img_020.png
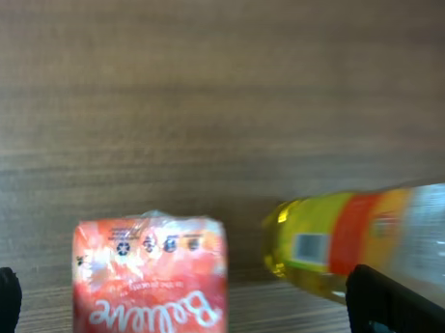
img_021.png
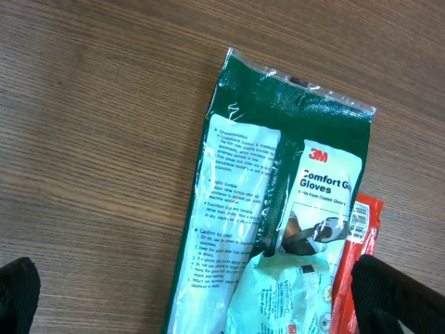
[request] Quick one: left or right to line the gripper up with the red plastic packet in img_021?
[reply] Right
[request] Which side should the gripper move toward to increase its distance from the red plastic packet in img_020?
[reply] Right
